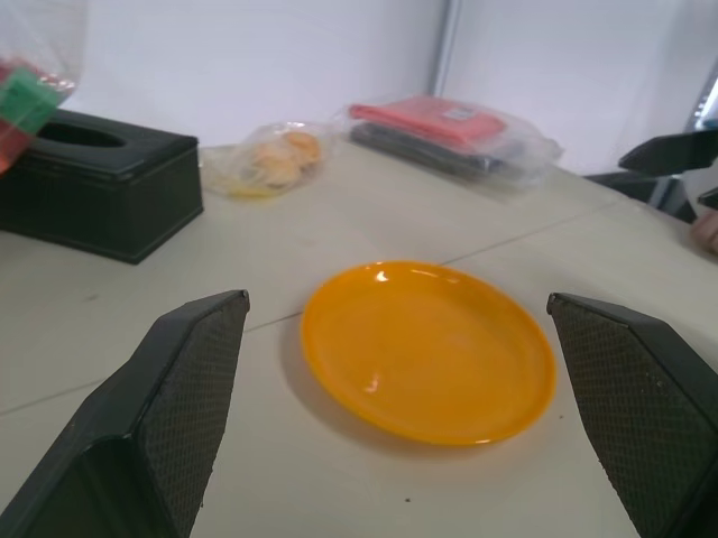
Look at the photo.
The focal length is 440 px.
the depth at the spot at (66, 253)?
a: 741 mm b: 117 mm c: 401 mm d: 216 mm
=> c: 401 mm
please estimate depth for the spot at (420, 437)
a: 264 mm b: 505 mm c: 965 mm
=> a: 264 mm
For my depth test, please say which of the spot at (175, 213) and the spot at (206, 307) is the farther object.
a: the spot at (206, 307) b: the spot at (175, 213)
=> b: the spot at (175, 213)
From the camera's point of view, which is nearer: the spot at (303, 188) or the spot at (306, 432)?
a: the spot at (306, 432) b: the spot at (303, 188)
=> a: the spot at (306, 432)
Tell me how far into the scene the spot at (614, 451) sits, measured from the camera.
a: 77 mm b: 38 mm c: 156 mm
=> a: 77 mm
